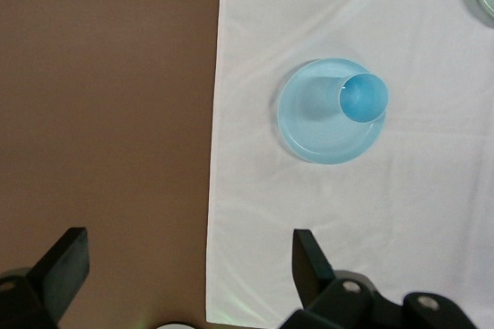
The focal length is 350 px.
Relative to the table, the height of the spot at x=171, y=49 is 0.0 cm.
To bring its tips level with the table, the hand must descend 45.9 cm.
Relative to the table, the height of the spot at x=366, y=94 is 5.7 cm.
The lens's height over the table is 61.1 cm.
